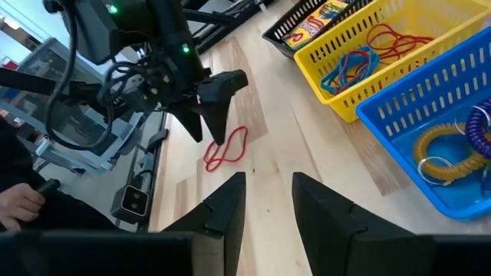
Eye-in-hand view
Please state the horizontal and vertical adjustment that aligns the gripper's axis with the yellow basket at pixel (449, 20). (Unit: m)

Move the gripper 0.190m to the right and 0.080m up.

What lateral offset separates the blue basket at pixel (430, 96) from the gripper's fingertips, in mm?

It's 151mm to the right.

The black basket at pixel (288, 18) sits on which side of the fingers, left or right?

Right!

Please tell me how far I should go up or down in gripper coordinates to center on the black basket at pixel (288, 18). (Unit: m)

For the arm to point straight at the black basket at pixel (288, 18), its up/down shift in the gripper frame is 0.099m up.

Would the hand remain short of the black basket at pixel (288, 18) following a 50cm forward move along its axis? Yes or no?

no

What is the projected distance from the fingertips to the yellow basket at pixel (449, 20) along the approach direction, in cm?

Around 17.6cm to go.

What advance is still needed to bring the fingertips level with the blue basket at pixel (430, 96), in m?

Still 0.122m.

